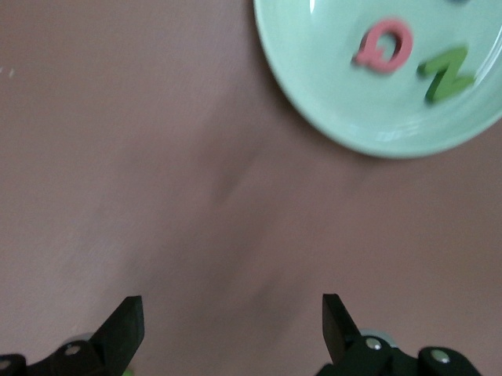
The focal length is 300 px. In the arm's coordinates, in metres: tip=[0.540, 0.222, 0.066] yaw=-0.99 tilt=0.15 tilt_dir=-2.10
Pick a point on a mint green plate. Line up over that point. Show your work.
Mint green plate: pixel (377, 113)
Where the gripper would land: (231, 244)
Offset right in the image: about 0.105 m
Offset up in the image: about 0.096 m
Image right, in the arm's axes = (cos(yaw), sin(yaw)) = (cos(-0.99), sin(-0.99)) = (0.549, -0.836)
Image up, in the arm's axes = (-sin(yaw), cos(yaw)) = (0.836, 0.549)
Move = offset right * image right + offset up * image up = 0.105 * (0.549, -0.836) + 0.096 * (0.836, 0.549) = (0.138, -0.035) m
New position = tip + move = (0.540, 0.222) + (0.138, -0.035) = (0.678, 0.187) m
Length of the move = sqrt(0.138^2 + (-0.035)^2) = 0.142 m
Lined up before moving (within 0.02 m)? 0.142 >= 0.02, so no
